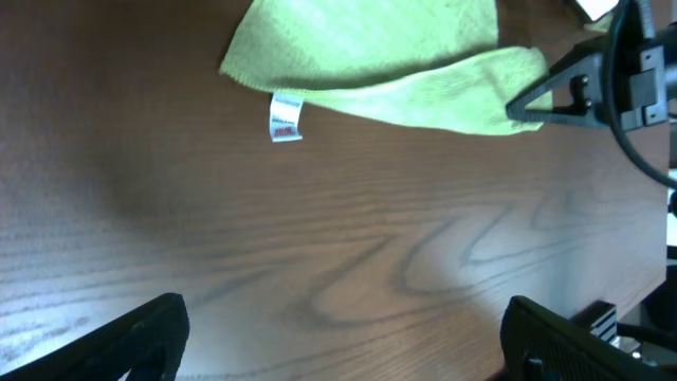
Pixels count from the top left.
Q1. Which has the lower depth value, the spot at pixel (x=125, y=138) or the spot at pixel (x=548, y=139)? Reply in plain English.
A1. Of the spot at pixel (x=125, y=138) and the spot at pixel (x=548, y=139), the lower depth value goes to the spot at pixel (x=125, y=138).

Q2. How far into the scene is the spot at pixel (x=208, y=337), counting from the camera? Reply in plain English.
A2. The spot at pixel (x=208, y=337) is at a depth of 22.2 cm.

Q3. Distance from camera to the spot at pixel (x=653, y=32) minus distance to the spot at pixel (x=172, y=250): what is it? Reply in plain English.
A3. The difference in camera distance, the spot at pixel (x=653, y=32) minus the spot at pixel (x=172, y=250), is 5.5 cm.

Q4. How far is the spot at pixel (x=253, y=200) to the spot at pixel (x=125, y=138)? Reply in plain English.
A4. The spot at pixel (x=125, y=138) lies at a distance from the spot at pixel (x=253, y=200) of about 8.3 cm.

